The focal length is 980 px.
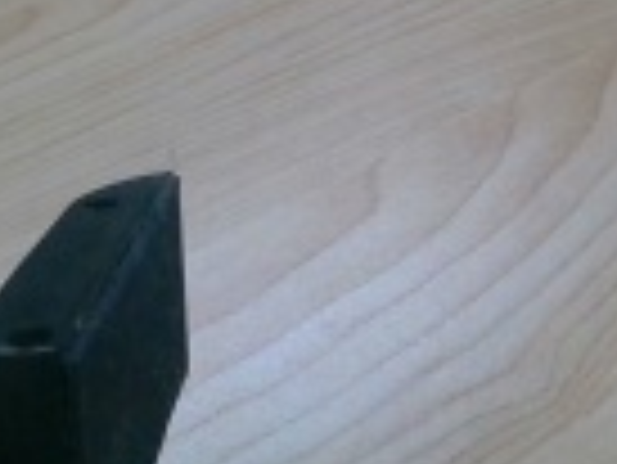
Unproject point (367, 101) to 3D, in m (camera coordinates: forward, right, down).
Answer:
(0.275, 0.017, -0.037)

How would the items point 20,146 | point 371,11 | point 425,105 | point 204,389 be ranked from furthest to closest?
point 371,11 > point 425,105 > point 20,146 > point 204,389

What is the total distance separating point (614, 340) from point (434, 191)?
60 mm

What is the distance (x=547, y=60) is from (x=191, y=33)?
0.11 meters

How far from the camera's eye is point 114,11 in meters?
0.28

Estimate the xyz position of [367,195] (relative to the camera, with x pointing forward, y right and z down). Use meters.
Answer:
(0.254, 0.016, -0.010)

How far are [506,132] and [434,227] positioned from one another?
43mm

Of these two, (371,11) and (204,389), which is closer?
(204,389)

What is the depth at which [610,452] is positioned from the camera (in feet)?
0.72

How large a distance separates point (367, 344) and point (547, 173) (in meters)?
0.08

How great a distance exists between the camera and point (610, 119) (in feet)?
0.93

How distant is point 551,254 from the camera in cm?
25.1

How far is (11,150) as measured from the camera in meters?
0.25

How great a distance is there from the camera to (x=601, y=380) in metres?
0.23

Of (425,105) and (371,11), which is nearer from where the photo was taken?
(425,105)

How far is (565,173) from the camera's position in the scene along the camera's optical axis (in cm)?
26.9

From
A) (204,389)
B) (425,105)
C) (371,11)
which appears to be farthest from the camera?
(371,11)

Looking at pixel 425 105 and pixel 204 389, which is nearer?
pixel 204 389

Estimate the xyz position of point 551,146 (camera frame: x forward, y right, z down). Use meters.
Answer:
(0.274, 0.069, -0.024)

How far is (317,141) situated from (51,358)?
0.645 ft

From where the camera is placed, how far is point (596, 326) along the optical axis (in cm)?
23.9

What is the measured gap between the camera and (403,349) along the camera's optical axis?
0.23m

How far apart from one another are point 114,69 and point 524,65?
12.1 centimetres
